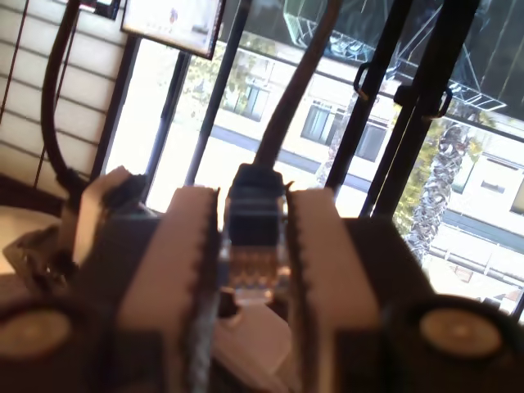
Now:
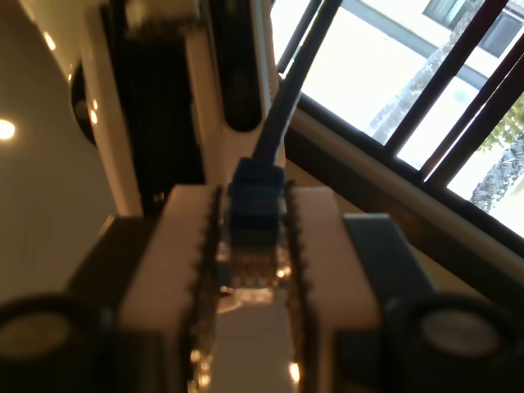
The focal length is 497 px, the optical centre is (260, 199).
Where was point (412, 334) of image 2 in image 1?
on the gripper
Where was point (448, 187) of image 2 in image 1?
hidden
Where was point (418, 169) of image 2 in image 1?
hidden
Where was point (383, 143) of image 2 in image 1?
hidden
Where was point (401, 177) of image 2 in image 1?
hidden
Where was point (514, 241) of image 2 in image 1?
hidden
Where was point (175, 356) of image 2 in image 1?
on the gripper
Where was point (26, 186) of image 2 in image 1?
out of view
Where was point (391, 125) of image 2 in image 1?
hidden
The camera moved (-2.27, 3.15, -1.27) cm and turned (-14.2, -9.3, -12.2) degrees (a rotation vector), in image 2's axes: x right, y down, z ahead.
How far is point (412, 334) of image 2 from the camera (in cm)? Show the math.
Same point in image 1: it moves with the camera, so can't triangulate
Depth ≈ 6.6 cm
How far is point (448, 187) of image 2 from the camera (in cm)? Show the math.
Same point in image 1: hidden, so can't triangulate
Depth ≈ 215.3 cm
